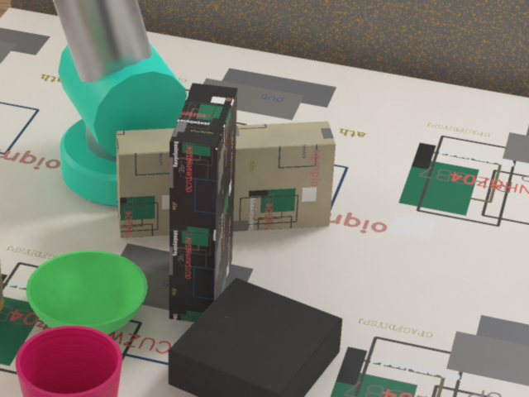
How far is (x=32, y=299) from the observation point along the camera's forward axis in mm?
1231

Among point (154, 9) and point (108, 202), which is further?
point (154, 9)

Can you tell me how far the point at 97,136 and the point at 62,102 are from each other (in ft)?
0.663

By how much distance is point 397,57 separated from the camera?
1.611m

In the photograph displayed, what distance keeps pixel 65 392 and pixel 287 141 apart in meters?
0.317

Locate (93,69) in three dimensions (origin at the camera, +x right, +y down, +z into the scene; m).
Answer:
(-0.148, -0.112, 1.320)

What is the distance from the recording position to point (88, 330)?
110.3 centimetres

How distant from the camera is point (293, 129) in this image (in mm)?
1334

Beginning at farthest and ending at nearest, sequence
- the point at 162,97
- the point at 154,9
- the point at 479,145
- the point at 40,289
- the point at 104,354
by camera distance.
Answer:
the point at 154,9 > the point at 479,145 > the point at 162,97 > the point at 40,289 > the point at 104,354

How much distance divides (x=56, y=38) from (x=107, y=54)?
0.331 m

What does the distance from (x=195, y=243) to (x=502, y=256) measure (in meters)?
0.299

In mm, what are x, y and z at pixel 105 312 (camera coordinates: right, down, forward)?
(-131, 94, 1258)

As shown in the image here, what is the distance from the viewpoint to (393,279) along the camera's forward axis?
131.3 centimetres

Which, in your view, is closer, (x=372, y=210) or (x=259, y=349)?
(x=259, y=349)

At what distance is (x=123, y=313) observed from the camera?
125.3cm

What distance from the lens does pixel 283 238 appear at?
1354 millimetres

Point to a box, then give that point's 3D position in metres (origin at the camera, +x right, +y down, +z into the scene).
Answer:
[202,199], at (-0.048, 0.001, 1.182)

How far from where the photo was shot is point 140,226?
4.398 ft
